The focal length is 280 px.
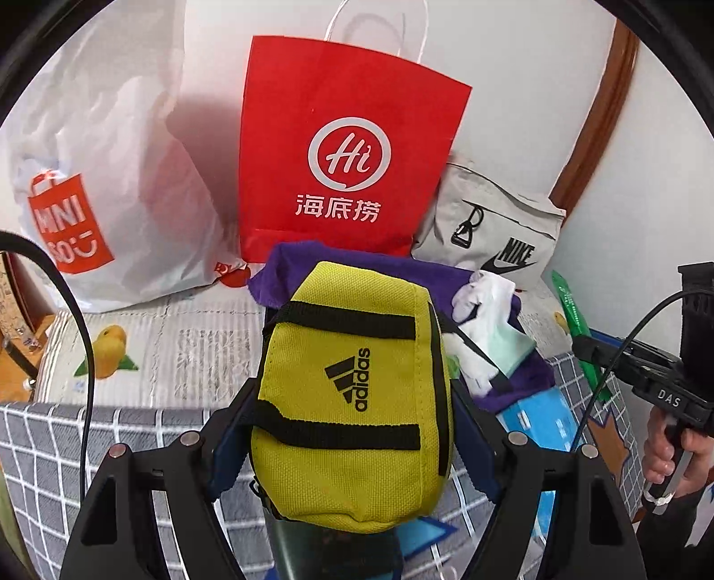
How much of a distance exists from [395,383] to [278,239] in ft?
0.873

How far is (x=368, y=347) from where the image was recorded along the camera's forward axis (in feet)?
0.357

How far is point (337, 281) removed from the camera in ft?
0.395

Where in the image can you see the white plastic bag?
(111,178)

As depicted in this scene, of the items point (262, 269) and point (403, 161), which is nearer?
point (403, 161)

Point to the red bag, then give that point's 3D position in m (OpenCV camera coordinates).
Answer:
[349,147], at (-0.007, -0.146, 0.255)

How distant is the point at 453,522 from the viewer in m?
0.172

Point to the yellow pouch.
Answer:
(353, 393)

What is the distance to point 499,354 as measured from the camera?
12.13 inches

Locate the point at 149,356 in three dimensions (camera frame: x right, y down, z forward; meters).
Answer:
(-0.207, 0.062, 0.211)

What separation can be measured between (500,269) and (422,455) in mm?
400

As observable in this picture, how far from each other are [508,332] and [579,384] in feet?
0.666

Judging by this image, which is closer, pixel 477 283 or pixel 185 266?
pixel 185 266

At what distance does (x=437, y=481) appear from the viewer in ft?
0.255

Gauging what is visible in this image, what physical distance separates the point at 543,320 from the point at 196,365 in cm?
54.8

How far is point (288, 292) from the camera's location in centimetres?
30.2

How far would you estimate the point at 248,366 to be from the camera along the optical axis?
0.795ft

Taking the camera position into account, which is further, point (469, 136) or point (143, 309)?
point (469, 136)

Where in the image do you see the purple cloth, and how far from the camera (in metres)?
(285, 277), 0.311 metres

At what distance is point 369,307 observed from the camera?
117 millimetres

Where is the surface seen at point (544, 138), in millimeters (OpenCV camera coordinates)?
(419, -352, 445)
